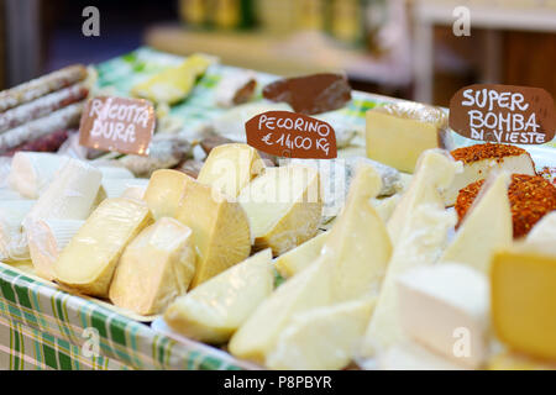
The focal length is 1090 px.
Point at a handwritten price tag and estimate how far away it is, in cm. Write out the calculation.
Location: (292, 135)
Opposite edges: (245, 127), (335, 143)
Span in pixels = √((335 - 245)² + (143 - 127)²) = 91 px
True span ≈ 12.2 cm
Depth = focal length × true span / span in pixels = 1090 × 12.2 / 91 = 146.1 cm
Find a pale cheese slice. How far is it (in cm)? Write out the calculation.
Location: (214, 230)
Opposite edges: (193, 179), (225, 269)
Span in pixels = √((225 - 193)² + (269 - 179)²) = 96 px
True span ≈ 11.2 cm
Depth = focal length × true span / span in pixels = 1090 × 11.2 / 96 = 127.2 cm
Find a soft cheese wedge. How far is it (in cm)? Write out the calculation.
Location: (412, 245)
Opposite edges: (370, 356), (444, 153)
Span in pixels = √((444 - 370)² + (356 - 153)²) = 216 px
True span ≈ 23.2 cm
Depth = focal length × true span / span in pixels = 1090 × 23.2 / 216 = 117.1 cm
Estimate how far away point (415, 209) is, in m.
1.178
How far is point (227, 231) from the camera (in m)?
1.273
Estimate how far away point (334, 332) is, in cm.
110.8
